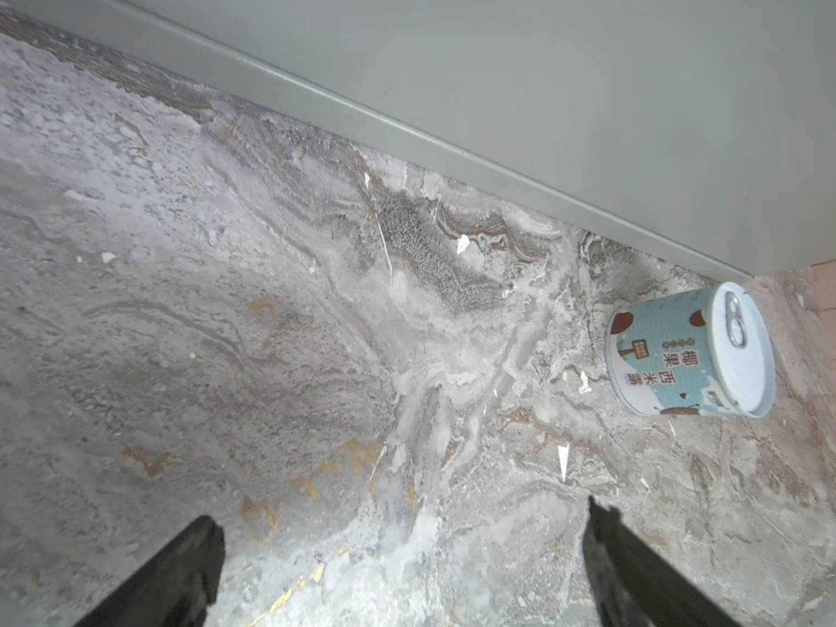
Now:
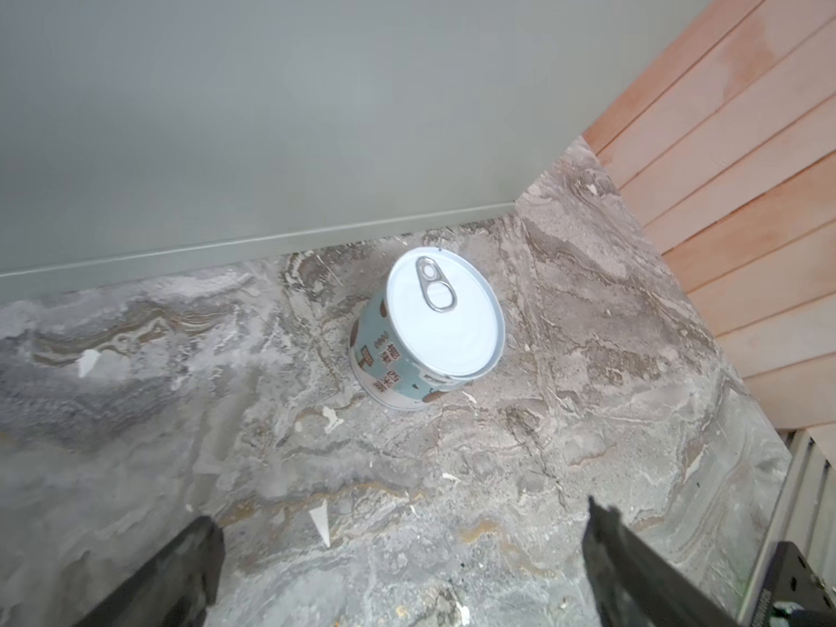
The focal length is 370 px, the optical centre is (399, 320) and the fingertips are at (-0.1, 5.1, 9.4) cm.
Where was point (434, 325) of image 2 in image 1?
[731, 355]
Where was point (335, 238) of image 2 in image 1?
[620, 235]
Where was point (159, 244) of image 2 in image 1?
[529, 173]
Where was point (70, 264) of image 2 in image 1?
[479, 159]
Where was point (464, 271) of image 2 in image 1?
[753, 321]
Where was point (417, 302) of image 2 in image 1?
[722, 328]
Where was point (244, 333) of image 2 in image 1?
[548, 279]
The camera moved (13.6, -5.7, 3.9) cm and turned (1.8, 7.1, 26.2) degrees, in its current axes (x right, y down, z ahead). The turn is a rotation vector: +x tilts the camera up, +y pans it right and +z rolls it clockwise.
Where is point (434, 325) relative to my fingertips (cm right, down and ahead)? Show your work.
Same point in image 1: (731, 355)
Lens distortion: small
With the camera's turn undone = (731, 355) rotated by (-1.8, -7.1, -26.2) degrees = (643, 236)
Shift in x = 643 - 434 = 209 px
Pixels from centre = 643 - 399 = 244 px
Depth = (focal length × move right - pixels from centre × move ahead) / shift = (370 × 13.6 - 244 × 3.9) / 209 = (5032 - 951.6) / 209 = 4080.4 / 209 = 19.5 cm
Right of the camera = (x - centre x) × depth / focal length = (434 - 399) × 19.5 / 370 = 1.8 cm
Down from the camera = (y - centre y) × depth / focal length = (325 - 320) × 19.5 / 370 = 0.3 cm
Offset = (right, down, depth) - fingertips = (1.8, 0.3, 19.5) - (-0.1, 5.1, 9.4) = (1.9, -4.8, 10.1) cm
Between the fingers? no
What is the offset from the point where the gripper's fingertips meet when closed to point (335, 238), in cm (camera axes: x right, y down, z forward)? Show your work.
Same point in image 1: (620, 235)
Lens distortion: small
With the camera's turn undone = (620, 235) rotated by (-1.8, -7.1, -26.2) degrees = (509, 178)
Shift in x = 509 - 335 = 174 px
Pixels from centre = 509 - 399 = 110 px
Depth = (focal length × move right - pixels from centre × move ahead) / shift = (370 × 13.6 - 110 × 3.9) / 174 = (5032 - 429) / 174 = 4603 / 174 = 26.5 cm
Right of the camera ≈ -4.6 cm
Down from the camera ≈ -5.4 cm
Offset = (right, down, depth) - fingertips = (-4.6, -5.4, 26.5) - (-0.1, 5.1, 9.4) = (-4.5, -10.5, 17.1) cm
Between the fingers? no
